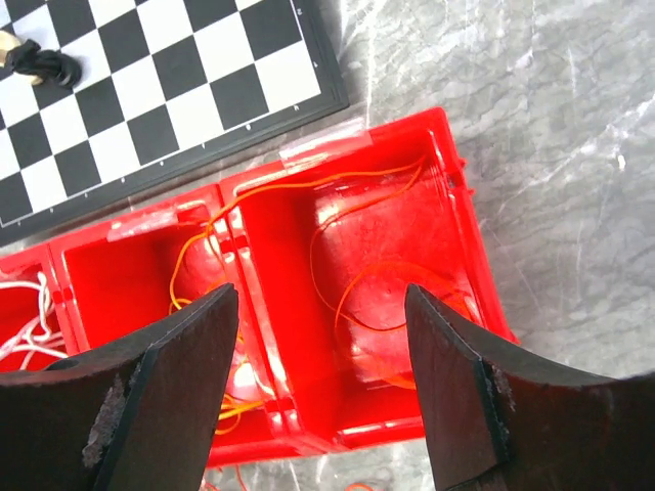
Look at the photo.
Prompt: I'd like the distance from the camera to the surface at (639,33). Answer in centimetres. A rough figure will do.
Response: 23 centimeters

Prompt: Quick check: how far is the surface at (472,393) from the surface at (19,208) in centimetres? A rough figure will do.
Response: 38 centimeters

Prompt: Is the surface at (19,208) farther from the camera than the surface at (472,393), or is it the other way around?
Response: the surface at (19,208)

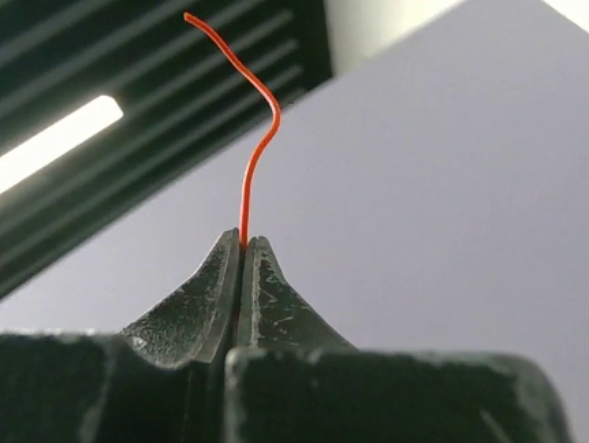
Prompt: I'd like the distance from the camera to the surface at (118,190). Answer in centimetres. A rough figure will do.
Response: 237 centimeters

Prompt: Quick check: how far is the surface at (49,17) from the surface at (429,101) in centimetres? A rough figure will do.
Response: 132 centimeters

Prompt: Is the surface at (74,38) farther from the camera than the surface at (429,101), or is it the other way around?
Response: the surface at (74,38)

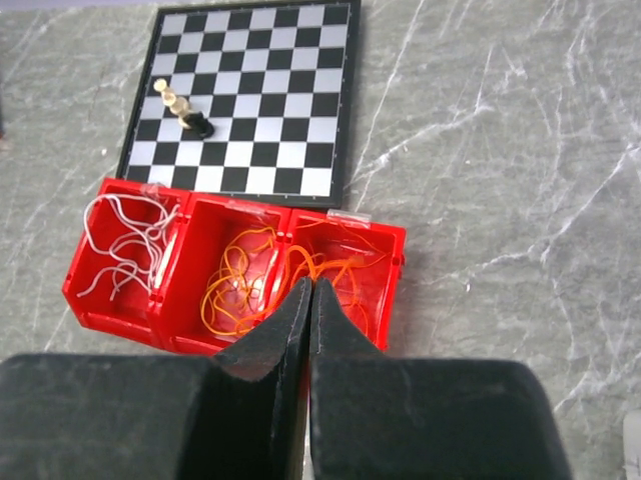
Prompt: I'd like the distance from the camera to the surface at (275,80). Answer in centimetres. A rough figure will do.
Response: 53 centimeters

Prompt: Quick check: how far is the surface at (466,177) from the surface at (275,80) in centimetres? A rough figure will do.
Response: 28 centimeters

